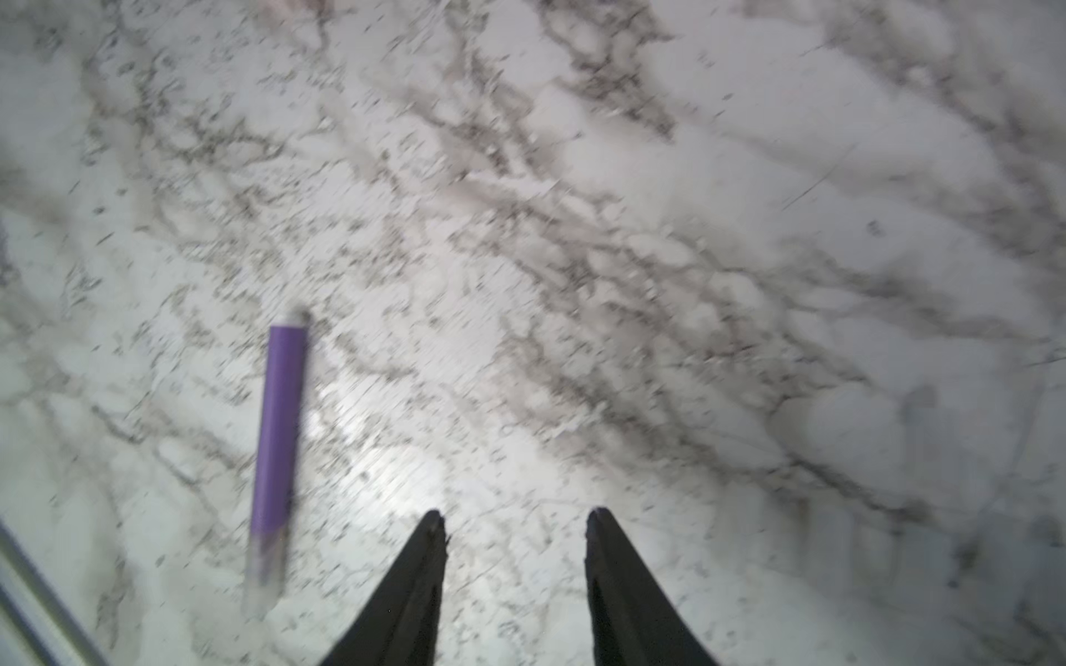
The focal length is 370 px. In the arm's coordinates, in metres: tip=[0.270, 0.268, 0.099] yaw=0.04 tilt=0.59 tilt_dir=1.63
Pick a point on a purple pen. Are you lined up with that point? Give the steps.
Purple pen: at (279, 424)
Spot straight below the gripper: (524, 456)
Offset right in the picture ≈ -0.120 m
Offset up in the picture ≈ 0.015 m
Picture right, in the arm's axes = (cos(yaw), sin(yaw)) = (cos(0.04), sin(0.04)) = (0.999, 0.040)
Picture up, in the arm's axes = (-sin(yaw), cos(yaw)) = (-0.040, 0.999)
Move = offset right × picture right + offset up × picture up = -0.120 × (0.999, 0.040) + 0.015 × (-0.040, 0.999) = (-0.120, 0.010) m
Goal = tip + move = (0.270, 0.268) + (-0.120, 0.010) = (0.150, 0.278) m
Length of the move = √((-0.120)² + 0.010²) = 0.120 m
Lined up (within 0.02 m)? 0.120 ≥ 0.02, so no
